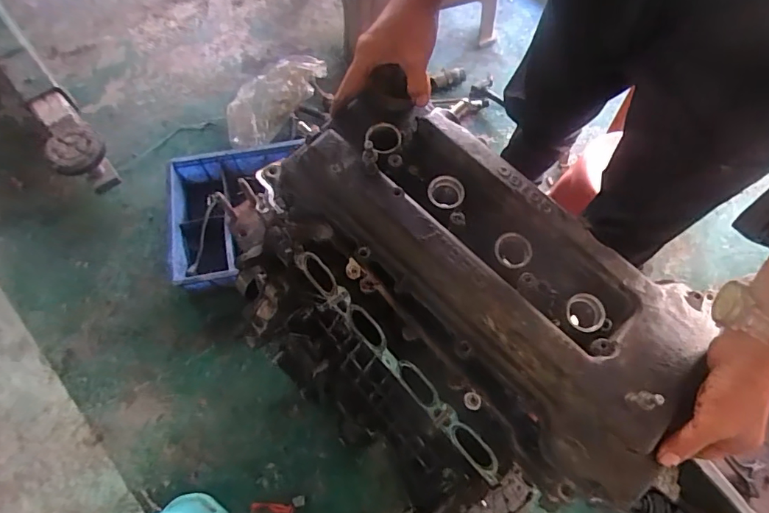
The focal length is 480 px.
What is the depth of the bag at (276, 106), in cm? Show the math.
Endpoints: (312, 56), (231, 146)
Real size ≈ 31.4 cm
Size in pixels = √((312 - 231)² + (146 - 56)²) = 121 px
Distance from the camera = focal length · real size / size in pixels = 480 · 31.4 / 121 = 124.6 cm
